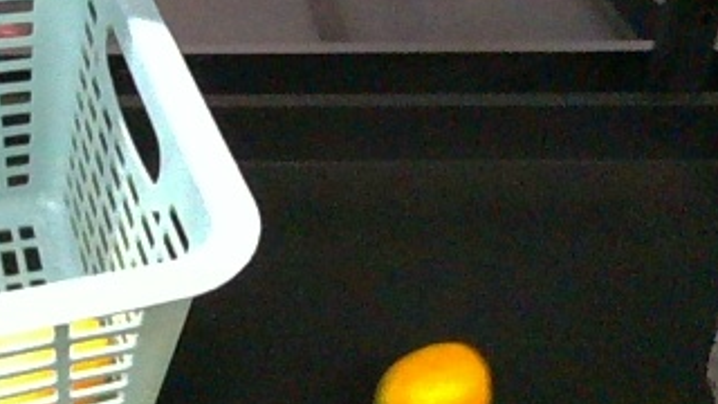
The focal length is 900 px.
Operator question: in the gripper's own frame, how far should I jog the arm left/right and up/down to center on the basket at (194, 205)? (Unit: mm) left: 30mm and down: 125mm
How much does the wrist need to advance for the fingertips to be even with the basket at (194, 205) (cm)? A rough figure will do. 21cm
